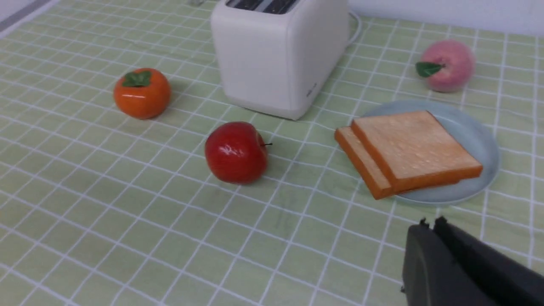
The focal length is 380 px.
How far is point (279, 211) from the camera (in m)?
0.479
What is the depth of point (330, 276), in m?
0.412
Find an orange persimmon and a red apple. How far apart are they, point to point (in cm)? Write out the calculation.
Orange persimmon: at (142, 92), depth ≈ 59.0 cm
Red apple: at (235, 148), depth ≈ 46.3 cm
Offset across the image ≈ 18.0 cm
Depth offset = 59.0 − 46.3 = 12.7 cm
Distance = √(offset across the image² + depth offset²) = √(18.0² + 12.7²) = 22.0 cm
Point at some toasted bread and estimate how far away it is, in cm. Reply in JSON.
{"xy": [422, 160], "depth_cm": 45.4}
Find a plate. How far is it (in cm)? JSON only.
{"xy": [471, 134], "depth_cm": 52.6}
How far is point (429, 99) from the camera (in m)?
0.598
